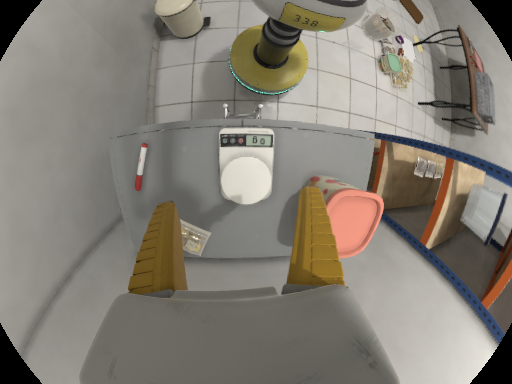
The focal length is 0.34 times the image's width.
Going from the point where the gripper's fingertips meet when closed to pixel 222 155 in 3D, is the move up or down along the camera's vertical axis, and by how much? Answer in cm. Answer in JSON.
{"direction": "up", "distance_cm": 9.9}

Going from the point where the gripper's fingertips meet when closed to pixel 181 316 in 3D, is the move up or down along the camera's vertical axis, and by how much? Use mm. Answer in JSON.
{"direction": "down", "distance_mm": 21}

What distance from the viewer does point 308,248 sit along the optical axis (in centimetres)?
7.8

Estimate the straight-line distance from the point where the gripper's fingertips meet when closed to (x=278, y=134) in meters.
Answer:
0.295

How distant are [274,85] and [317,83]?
1.571 ft

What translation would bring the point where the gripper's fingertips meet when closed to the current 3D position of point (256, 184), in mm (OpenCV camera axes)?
(19, -32, 248)

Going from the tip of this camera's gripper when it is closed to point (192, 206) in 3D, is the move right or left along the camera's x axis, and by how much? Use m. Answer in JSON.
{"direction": "left", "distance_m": 0.158}

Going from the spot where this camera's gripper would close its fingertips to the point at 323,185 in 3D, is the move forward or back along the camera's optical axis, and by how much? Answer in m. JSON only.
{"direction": "forward", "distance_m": 0.202}

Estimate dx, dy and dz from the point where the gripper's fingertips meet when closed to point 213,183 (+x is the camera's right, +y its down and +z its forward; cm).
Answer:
(-9.2, -3.6, 27.1)

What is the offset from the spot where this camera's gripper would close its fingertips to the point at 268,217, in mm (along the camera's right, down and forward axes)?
(54, 59, 322)

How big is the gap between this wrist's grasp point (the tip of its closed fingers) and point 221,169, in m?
0.254

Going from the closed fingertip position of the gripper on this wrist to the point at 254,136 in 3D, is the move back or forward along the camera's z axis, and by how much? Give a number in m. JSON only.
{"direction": "forward", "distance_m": 0.214}

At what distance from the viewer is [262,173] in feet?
1.331

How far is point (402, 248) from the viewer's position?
538 millimetres

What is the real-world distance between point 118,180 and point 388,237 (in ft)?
3.557

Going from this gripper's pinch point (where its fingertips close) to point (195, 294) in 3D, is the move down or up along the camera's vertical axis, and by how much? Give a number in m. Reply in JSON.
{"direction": "down", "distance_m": 0.022}

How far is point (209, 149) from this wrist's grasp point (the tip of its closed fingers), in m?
0.283

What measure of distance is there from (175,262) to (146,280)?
0.023 m

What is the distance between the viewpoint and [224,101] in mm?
1057

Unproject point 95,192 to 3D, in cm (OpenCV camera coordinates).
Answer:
(-69.5, 0.2, 52.2)
